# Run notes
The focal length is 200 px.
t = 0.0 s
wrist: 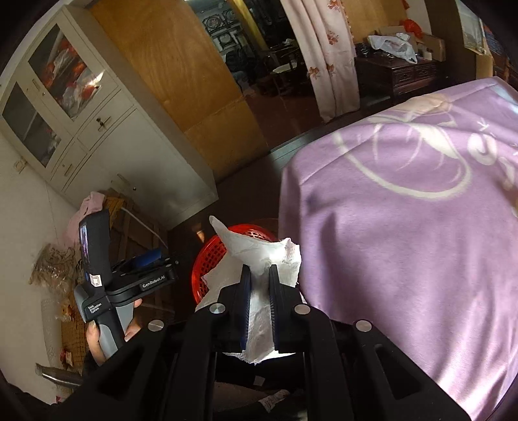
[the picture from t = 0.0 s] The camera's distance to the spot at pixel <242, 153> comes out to 162 cm.
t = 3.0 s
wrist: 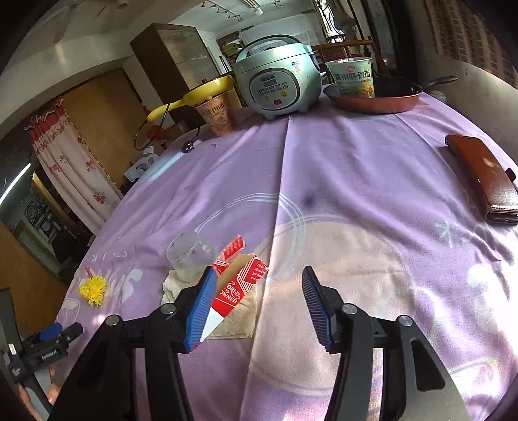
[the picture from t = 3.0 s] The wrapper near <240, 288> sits 16 cm from the camera.
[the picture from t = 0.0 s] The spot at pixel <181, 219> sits 141 cm from the camera.
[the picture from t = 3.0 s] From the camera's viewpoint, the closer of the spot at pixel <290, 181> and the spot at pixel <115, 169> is the spot at pixel <290, 181>.
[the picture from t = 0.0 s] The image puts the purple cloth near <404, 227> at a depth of 12 cm.
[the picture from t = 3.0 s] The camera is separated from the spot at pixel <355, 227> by 17 cm.
